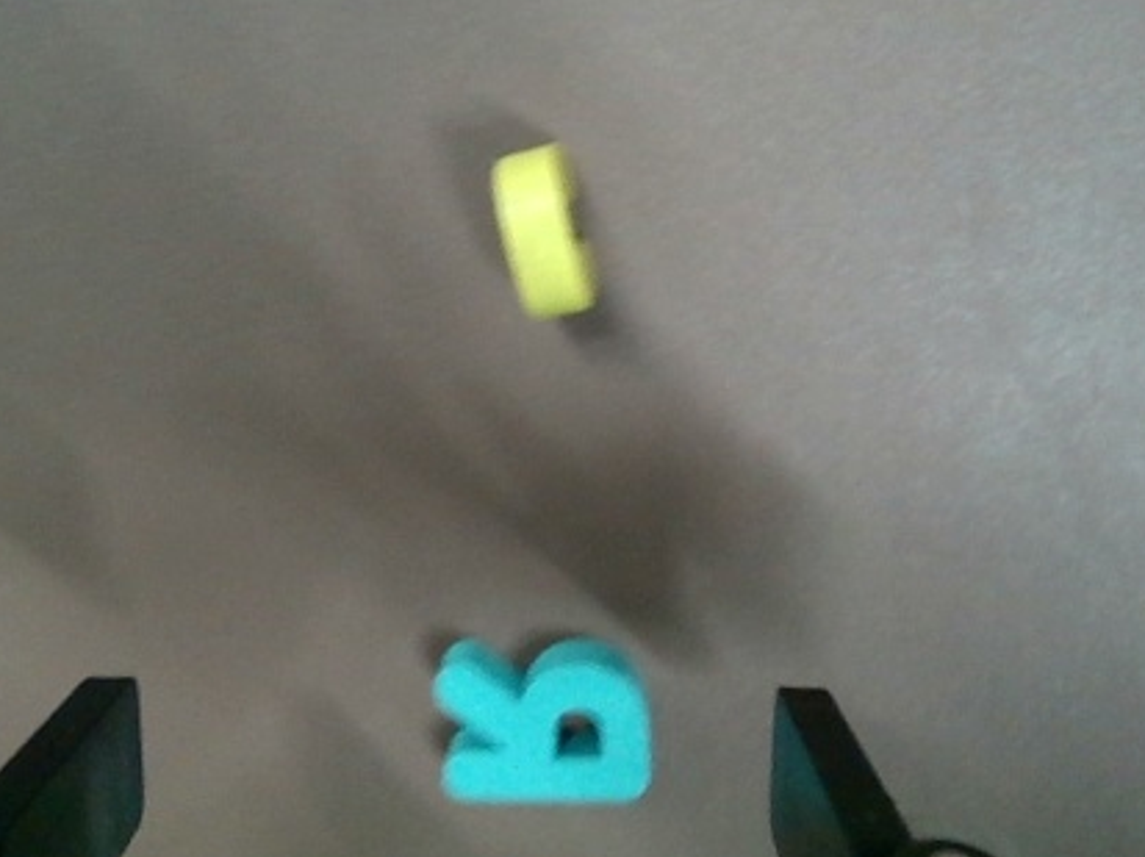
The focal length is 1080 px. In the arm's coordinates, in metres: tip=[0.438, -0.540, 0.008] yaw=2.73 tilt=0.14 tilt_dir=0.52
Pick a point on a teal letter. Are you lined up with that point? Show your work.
Teal letter: at (544, 725)
Going straight down, the gripper lands at: (469, 703)
Gap right in the picture: about 0.012 m
Gap up in the picture: about -0.003 m
Picture right, in the arm's axes = (cos(yaw), sin(yaw)) = (cos(2.73), sin(2.73)) = (-0.916, 0.400)
Picture up, in the arm's axes = (-sin(yaw), cos(yaw)) = (-0.400, -0.916)
Move = gap right * picture right + gap up * picture up = 0.012 * (-0.916, 0.400) + (-0.003) * (-0.400, -0.916) = (-0.010, 0.008) m
Goal = tip + move = (0.438, -0.540) + (-0.010, 0.008) = (0.428, -0.532) m
Distance to move = sqrt((-0.010)^2 + 0.008^2) = 0.013 m
Lined up (within 0.02 m)? 0.013 < 0.02, so yes
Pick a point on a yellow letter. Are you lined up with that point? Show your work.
Yellow letter: at (544, 231)
Going straight down, the gripper lands at: (469, 703)
Gap right in the picture: about 0.015 m
Gap up in the picture: about 0.078 m
Picture right, in the arm's axes = (cos(yaw), sin(yaw)) = (cos(2.73), sin(2.73)) = (-0.916, 0.400)
Picture up, in the arm's axes = (-sin(yaw), cos(yaw)) = (-0.400, -0.916)
Move = gap right * picture right + gap up * picture up = 0.015 * (-0.916, 0.400) + 0.078 * (-0.400, -0.916) = (-0.045, -0.065) m
Goal = tip + move = (0.438, -0.540) + (-0.045, -0.065) = (0.393, -0.605) m
Distance to move = sqrt((-0.045)^2 + (-0.065)^2) = 0.079 m
Lined up (within 0.02 m)? 0.079 >= 0.02, so no
